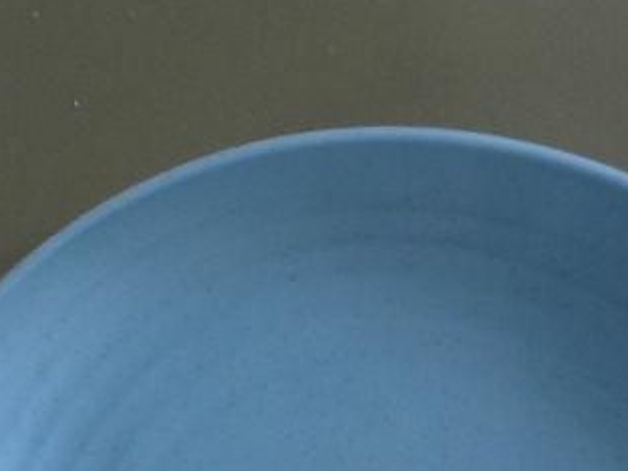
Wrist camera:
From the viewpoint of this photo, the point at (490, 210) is 18.3 cm away.
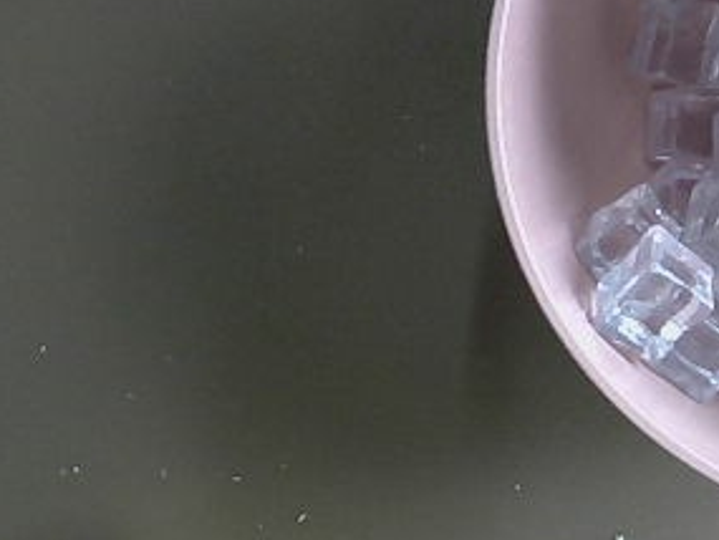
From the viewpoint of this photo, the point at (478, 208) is 36.0 cm away.
